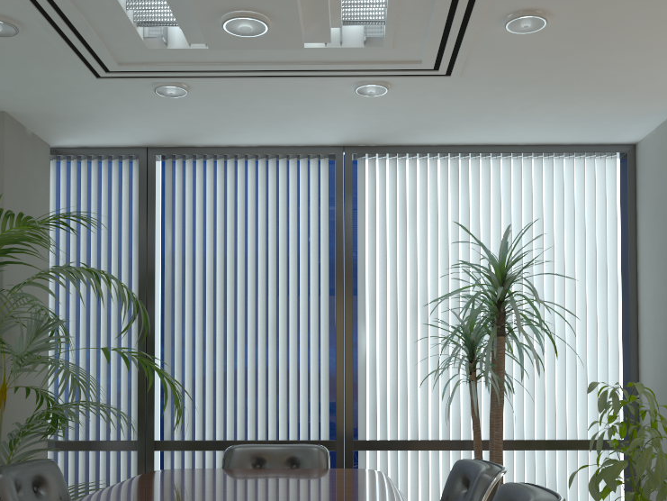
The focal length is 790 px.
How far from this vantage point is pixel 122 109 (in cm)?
544

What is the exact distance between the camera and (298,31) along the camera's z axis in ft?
12.4

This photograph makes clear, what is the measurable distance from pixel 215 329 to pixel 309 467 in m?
1.89

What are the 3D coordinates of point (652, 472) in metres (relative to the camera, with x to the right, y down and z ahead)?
(1.91, 1.32, 4.61)

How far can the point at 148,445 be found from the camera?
19.5 ft

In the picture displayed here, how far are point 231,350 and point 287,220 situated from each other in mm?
1110

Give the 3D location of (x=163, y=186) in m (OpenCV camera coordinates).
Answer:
(-1.34, -0.50, 6.40)

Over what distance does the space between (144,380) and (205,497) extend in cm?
281

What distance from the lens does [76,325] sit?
6.25m

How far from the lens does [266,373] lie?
615 cm

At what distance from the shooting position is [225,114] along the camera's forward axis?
5.54 m

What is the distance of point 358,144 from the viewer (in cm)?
623

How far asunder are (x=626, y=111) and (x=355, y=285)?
230cm

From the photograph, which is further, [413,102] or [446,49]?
[413,102]

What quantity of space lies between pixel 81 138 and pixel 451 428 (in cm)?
355

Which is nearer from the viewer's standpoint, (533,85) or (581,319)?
(533,85)

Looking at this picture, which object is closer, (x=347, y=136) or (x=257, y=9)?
(x=257, y=9)

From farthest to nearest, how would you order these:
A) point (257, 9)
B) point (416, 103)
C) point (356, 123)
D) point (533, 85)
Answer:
point (356, 123) > point (416, 103) > point (533, 85) > point (257, 9)

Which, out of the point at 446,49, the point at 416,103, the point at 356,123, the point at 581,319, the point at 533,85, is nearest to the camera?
the point at 446,49

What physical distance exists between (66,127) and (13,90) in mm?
741

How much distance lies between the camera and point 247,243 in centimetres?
629

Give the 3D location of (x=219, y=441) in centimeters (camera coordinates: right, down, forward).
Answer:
(-88, 145, 595)

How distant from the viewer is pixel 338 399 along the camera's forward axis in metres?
5.96
